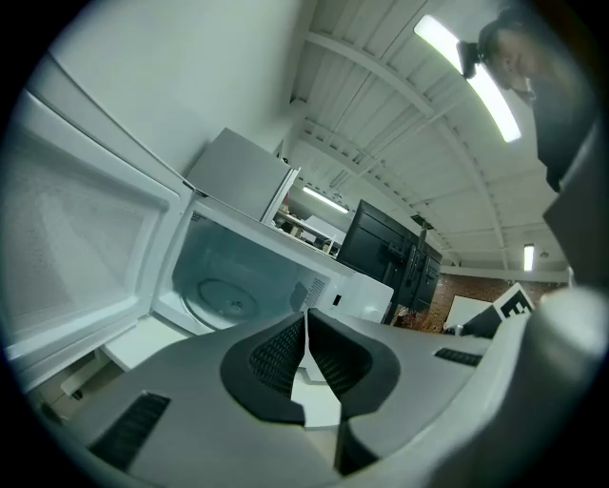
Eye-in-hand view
Operator: Check if the surface at 256,291 is closer to camera than the surface at 329,155. True or false?
Robot: true
Operator: Report the depth value at the surface at 333,308. Use a full sentence.
Robot: By my estimate, the surface at 333,308 is 27.0 centimeters from the camera.
Operator: Which object lies further away from the lens, the surface at 218,120 or the surface at 374,219? Use a full sentence.
Robot: Checking the surface at 218,120 against the surface at 374,219, the farther from the camera turns out to be the surface at 374,219.
Operator: How far away does the surface at 235,237 sit from the point where this was shot? Use a full sentence.
Robot: Relative to the camera, the surface at 235,237 sits at a depth of 45.0 centimeters.
Operator: Let me know the depth of the surface at 295,154. Use a full sentence.
Robot: The range from the camera to the surface at 295,154 is 277.9 centimeters.
Operator: Please give distance of the surface at 256,291 from the surface at 218,120. Use a full sentence.
Robot: Taking depth into account, the surface at 256,291 and the surface at 218,120 are 103.5 centimeters apart.
